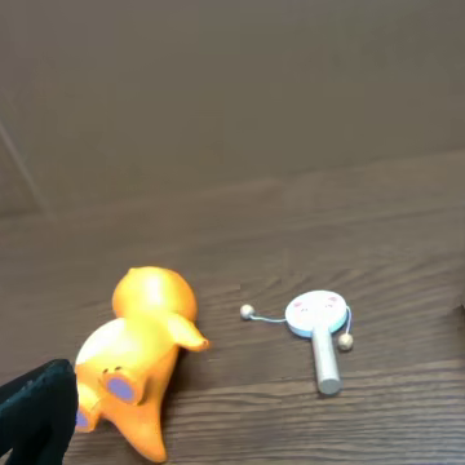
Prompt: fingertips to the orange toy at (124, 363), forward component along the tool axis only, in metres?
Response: 0.113 metres

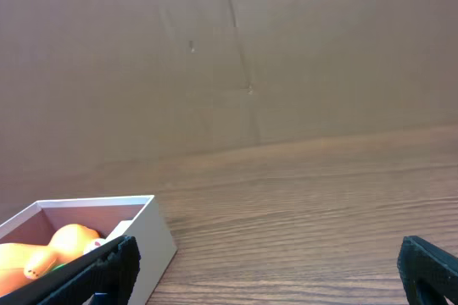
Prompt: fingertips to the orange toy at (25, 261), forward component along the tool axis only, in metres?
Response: 0.160 metres

